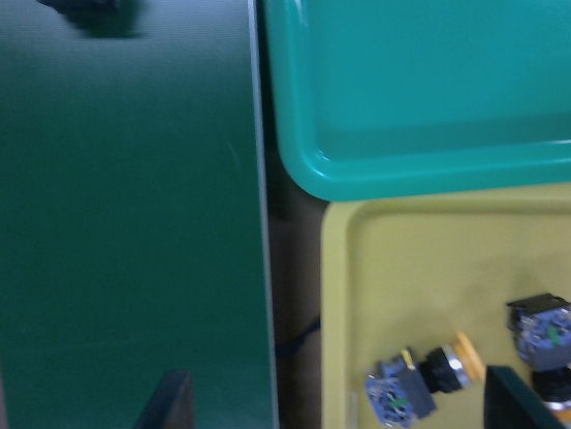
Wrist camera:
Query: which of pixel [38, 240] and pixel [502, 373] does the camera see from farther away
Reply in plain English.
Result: Pixel [38, 240], by depth.
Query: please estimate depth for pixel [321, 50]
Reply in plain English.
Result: The camera is 29.9 centimeters from pixel [321, 50].
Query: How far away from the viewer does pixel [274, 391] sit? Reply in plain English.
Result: 26.5 centimeters from the camera.
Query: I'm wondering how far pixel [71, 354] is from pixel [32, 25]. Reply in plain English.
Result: Around 16.9 centimeters.
